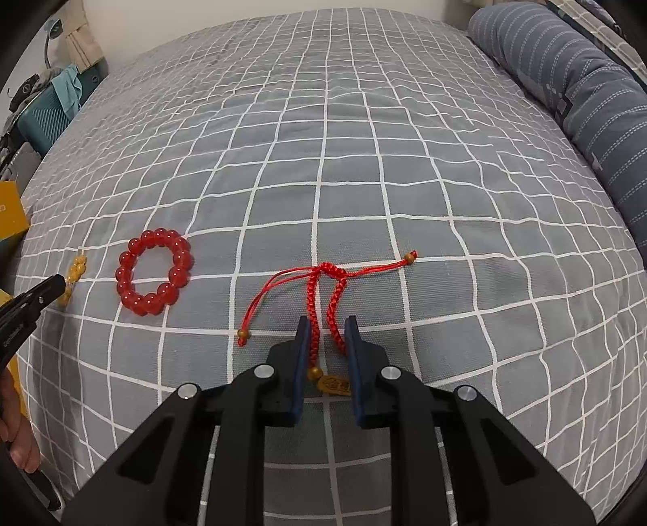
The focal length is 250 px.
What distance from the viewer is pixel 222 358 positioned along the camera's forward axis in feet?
0.387

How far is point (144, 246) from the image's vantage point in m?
0.156

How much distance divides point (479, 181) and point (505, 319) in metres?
0.124

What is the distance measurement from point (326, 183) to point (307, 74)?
28.1cm

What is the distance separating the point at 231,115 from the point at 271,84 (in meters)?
0.104

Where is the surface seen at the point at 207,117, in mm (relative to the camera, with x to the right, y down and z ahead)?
(-162, -193, 257)

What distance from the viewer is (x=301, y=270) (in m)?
0.143

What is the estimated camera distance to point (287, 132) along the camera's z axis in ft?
0.731

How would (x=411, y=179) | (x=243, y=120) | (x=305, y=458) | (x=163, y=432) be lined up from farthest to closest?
(x=243, y=120), (x=411, y=179), (x=305, y=458), (x=163, y=432)

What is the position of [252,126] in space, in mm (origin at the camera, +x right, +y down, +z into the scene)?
(-85, -150, 233)

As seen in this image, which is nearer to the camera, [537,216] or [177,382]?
[177,382]

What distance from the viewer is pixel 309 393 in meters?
0.111

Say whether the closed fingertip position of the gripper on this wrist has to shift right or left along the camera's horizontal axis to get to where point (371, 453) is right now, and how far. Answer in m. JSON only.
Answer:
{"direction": "right", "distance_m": 0.019}

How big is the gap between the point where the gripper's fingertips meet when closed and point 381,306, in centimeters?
3.0

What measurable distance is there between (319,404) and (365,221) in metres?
0.113

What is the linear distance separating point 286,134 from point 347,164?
7.9cm

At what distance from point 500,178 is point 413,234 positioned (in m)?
0.133

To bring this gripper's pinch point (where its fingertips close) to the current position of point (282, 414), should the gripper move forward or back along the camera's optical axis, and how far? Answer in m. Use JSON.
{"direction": "back", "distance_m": 0.067}

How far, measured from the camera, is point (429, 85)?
0.992 feet

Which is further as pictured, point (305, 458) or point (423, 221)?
point (423, 221)

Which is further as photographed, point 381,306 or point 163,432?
point 381,306

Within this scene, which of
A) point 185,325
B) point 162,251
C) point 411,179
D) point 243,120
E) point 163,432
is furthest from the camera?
point 243,120

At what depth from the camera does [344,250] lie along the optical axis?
0.490 feet

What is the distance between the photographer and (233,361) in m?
0.117

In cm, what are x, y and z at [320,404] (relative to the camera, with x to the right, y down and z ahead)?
(-0.5, 6.9, 10.8)

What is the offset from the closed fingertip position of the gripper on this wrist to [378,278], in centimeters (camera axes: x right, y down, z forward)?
(2.6, -2.8, 1.0)

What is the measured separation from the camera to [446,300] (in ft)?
0.439
